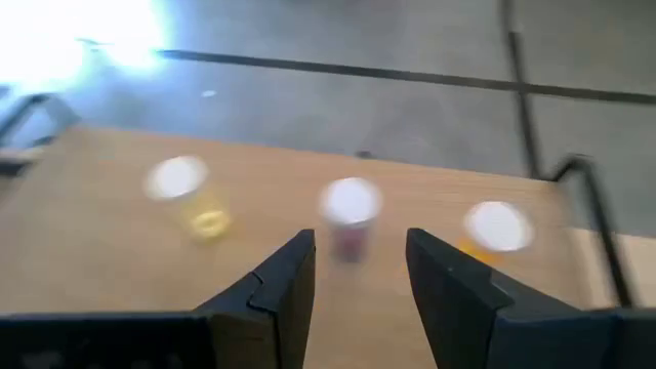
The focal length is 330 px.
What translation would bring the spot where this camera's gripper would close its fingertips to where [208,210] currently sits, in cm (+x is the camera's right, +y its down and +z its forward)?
(-8.9, -0.3, 9.7)

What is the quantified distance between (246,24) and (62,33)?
1.193m

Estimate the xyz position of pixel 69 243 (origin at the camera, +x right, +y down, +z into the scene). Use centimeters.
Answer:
(-18.1, 4.0, 22.3)

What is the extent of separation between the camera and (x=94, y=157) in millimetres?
261

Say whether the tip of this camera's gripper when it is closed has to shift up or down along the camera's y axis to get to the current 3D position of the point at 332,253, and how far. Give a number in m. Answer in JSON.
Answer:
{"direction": "down", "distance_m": 0.026}

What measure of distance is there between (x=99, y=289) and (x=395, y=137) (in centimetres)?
147.3

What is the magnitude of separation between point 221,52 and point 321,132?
0.892m

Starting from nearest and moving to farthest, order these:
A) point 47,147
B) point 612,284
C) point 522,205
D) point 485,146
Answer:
point 612,284 < point 522,205 < point 47,147 < point 485,146

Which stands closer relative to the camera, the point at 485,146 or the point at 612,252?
the point at 612,252

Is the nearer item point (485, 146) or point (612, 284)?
point (612, 284)

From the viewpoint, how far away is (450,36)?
6.625ft

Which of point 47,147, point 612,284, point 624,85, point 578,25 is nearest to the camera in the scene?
point 612,284

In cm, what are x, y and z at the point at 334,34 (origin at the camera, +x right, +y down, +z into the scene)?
(0.3, -93.8, 205.3)

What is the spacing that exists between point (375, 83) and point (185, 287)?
1736 mm

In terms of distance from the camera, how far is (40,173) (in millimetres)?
254

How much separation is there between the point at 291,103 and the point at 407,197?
157.6 cm

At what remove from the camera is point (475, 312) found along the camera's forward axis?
6.5 cm

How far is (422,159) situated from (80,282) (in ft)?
4.671

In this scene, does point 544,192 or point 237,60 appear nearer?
point 544,192

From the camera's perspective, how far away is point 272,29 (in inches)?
82.46

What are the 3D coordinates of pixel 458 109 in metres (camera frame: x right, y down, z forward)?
(0.632, -0.386, 1.678)

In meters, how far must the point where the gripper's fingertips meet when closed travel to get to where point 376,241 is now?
0.113

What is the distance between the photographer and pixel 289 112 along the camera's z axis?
168.8 centimetres

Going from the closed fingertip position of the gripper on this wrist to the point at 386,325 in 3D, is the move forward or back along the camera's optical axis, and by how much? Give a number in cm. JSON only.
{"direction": "forward", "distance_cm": 8.2}

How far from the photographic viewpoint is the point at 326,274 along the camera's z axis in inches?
8.20

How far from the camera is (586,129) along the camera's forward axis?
1.578 m

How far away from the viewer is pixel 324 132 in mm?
1607
